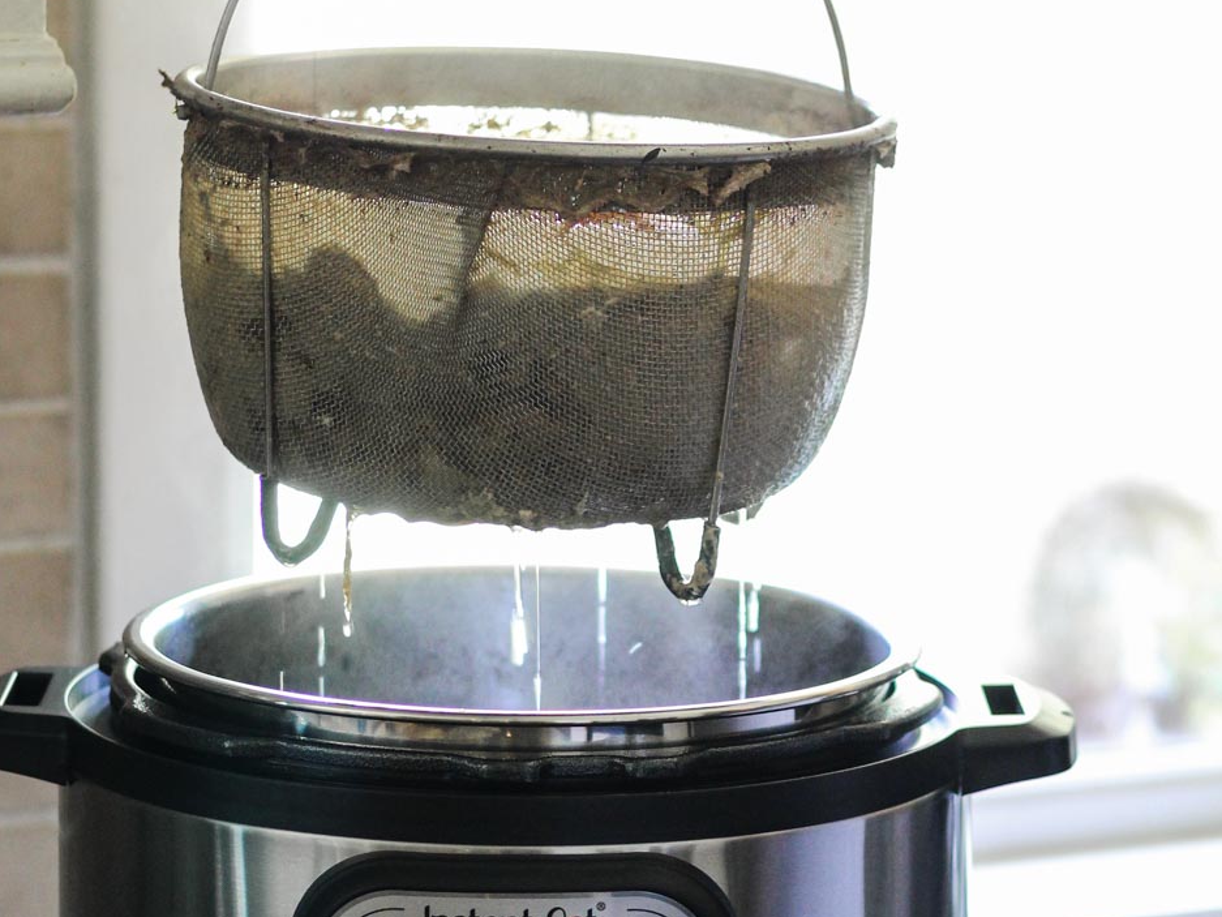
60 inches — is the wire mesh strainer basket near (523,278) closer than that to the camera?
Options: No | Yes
Yes
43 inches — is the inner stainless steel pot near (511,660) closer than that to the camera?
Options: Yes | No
No
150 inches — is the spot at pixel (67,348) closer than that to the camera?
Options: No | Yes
Yes
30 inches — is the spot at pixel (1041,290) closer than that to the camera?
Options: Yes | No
No
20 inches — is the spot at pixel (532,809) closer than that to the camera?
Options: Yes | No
No
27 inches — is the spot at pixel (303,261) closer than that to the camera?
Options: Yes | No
No
